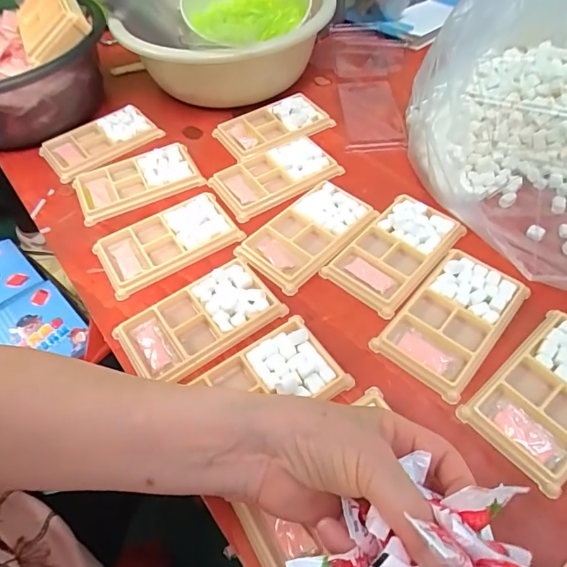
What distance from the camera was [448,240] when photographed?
0.430 meters

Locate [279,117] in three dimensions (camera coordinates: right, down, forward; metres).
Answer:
(-0.005, -0.208, 0.553)

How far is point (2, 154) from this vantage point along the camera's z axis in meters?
0.549

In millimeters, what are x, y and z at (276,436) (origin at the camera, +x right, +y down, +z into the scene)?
(-4, 82, 235)

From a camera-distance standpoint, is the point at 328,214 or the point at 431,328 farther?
the point at 328,214

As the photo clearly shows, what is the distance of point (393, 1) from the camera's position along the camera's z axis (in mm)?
678

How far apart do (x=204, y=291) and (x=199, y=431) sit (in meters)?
0.179

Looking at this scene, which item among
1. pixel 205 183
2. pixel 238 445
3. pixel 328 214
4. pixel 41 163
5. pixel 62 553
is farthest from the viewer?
pixel 41 163

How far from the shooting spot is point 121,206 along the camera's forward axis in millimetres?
480

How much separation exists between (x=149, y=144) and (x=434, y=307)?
38.2 cm

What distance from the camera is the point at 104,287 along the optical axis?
1.393 feet

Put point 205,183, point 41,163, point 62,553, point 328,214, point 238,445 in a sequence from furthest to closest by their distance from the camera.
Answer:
point 41,163, point 205,183, point 328,214, point 62,553, point 238,445

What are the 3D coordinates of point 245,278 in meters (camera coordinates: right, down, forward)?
(-0.036, -0.005, 0.411)

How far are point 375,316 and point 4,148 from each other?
0.500 m

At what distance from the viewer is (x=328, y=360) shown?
0.362 m

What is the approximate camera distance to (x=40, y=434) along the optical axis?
0.805ft

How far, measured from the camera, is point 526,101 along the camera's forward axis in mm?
485

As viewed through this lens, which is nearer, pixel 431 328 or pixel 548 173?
pixel 431 328

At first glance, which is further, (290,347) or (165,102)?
(165,102)

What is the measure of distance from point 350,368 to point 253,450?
0.151 m

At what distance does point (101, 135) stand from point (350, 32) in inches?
16.51

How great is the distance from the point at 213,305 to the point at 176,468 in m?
0.171

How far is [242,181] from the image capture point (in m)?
0.504
